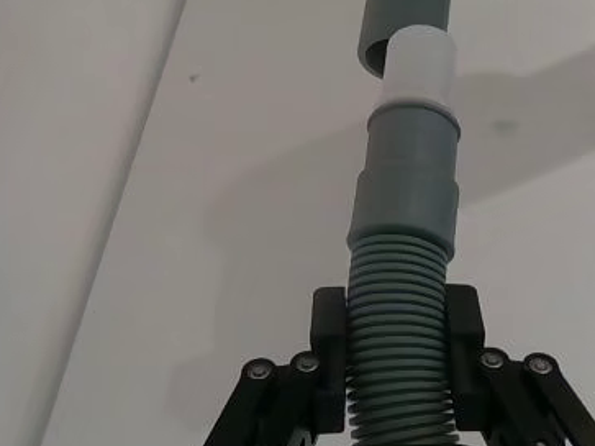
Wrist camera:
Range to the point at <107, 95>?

The point at <107, 95> appears at a camera distance of 19.2 in.

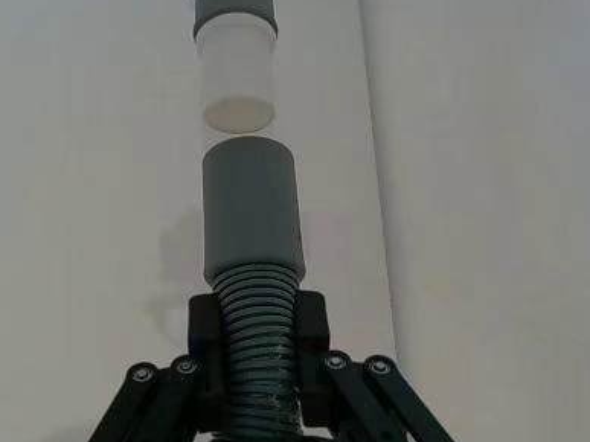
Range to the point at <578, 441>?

The point at <578, 441> appears at a camera distance of 13.1 in.

